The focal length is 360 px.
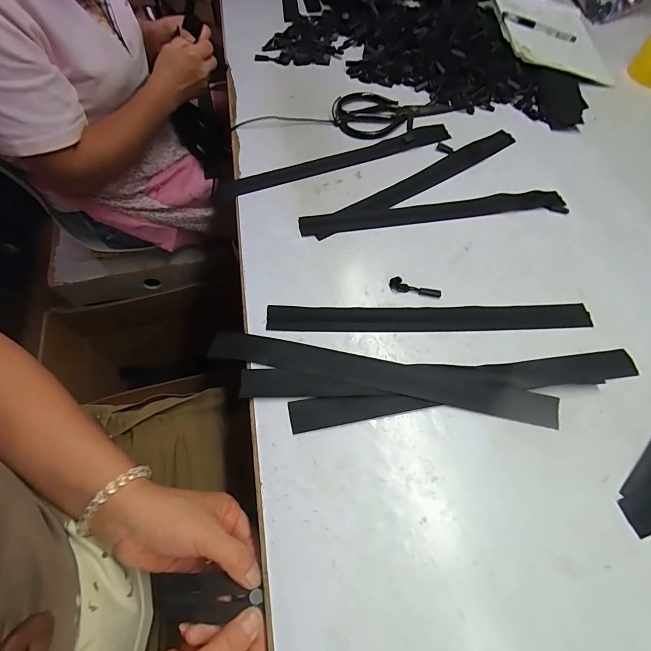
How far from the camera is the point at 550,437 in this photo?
0.333 m

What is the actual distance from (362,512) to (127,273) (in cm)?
72.8

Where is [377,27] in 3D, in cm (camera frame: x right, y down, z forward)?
(9.3, -53.0, 63.7)

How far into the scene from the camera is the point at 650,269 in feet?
1.439

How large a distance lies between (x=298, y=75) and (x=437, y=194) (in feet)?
1.218

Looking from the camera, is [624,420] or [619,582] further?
[624,420]

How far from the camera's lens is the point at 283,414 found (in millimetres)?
340

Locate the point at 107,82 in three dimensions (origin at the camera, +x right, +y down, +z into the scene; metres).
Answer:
(-0.321, -0.358, 0.526)

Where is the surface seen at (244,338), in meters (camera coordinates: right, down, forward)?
(-0.084, 0.014, 0.374)

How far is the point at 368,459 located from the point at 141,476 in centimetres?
19.3

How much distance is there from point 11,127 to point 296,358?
1.542 ft

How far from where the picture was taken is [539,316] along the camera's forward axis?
39.8 centimetres

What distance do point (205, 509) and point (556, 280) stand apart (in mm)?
441

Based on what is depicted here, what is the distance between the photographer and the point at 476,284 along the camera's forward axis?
41.2cm

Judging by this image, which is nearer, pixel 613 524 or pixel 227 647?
pixel 227 647

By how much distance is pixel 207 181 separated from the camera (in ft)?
2.176

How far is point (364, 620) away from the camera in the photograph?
27.4 centimetres

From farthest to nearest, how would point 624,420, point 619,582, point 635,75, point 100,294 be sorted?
1. point 100,294
2. point 635,75
3. point 624,420
4. point 619,582

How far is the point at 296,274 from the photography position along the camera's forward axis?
431 millimetres

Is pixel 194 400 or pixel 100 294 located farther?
pixel 100 294

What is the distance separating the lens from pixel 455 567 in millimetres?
287

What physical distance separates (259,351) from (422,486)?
199 mm

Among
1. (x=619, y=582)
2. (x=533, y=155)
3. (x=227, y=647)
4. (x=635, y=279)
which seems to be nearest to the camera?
(x=227, y=647)
